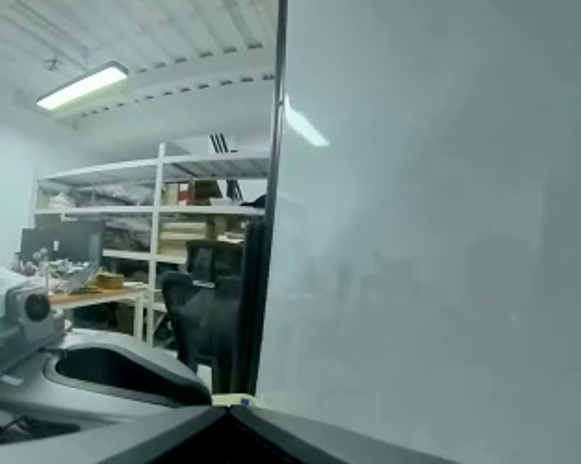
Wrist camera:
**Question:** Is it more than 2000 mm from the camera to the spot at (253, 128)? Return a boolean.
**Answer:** True

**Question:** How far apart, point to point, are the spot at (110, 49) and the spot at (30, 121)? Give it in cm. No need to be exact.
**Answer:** 140 cm

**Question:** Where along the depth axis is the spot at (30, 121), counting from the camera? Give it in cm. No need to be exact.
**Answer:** 228 cm

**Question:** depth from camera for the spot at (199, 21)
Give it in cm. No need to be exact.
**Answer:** 185 cm

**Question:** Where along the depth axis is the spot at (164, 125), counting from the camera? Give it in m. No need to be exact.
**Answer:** 2.81 m

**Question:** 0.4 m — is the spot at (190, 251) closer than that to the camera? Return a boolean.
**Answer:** False

